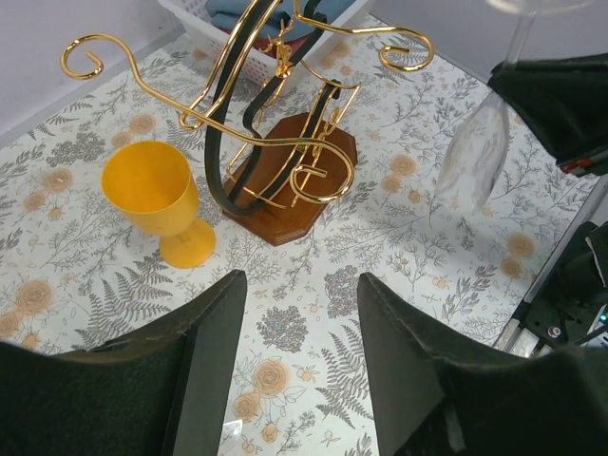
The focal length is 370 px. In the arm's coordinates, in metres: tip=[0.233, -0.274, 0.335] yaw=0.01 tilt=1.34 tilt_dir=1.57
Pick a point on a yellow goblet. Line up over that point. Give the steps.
Yellow goblet: pixel (148, 182)
Going straight down, the gripper lands at: (281, 369)
Gap right in the image ≈ -0.152 m
Gap up in the image ≈ 0.178 m
Image right, in the arm's axes = (cos(yaw), sin(yaw)) = (cos(0.01), sin(0.01)) = (1.000, 0.010)
Image up, in the arm's axes = (-sin(yaw), cos(yaw)) = (-0.010, 1.000)
Move = gap right · image right + gap up · image up = -0.152 · (1.000, 0.010) + 0.178 · (-0.010, 1.000) = (-0.154, 0.176) m
New position = tip + move = (0.233, -0.274) + (-0.154, 0.176) = (0.079, -0.098) m
Distance to move = √((-0.154)² + 0.176²) = 0.234 m
Lined up before the move (within 0.02 m)? 0.234 ≥ 0.02, so no
